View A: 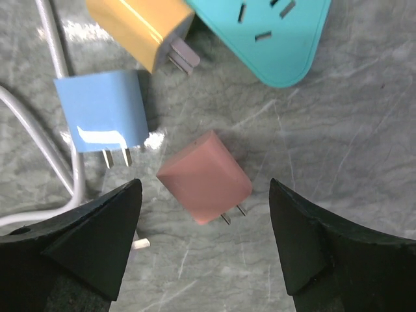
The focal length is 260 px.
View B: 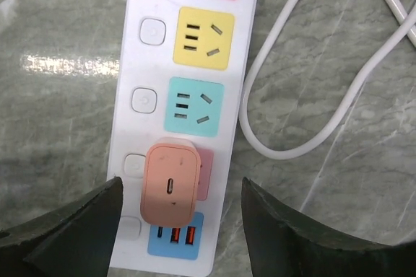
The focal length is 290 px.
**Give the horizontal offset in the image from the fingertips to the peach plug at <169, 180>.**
Left by 0.5 centimetres

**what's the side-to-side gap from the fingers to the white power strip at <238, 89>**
Right by 3.5 centimetres

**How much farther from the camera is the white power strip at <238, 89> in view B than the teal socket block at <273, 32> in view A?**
6.5 centimetres

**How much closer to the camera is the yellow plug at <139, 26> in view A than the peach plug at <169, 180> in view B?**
3.5 centimetres

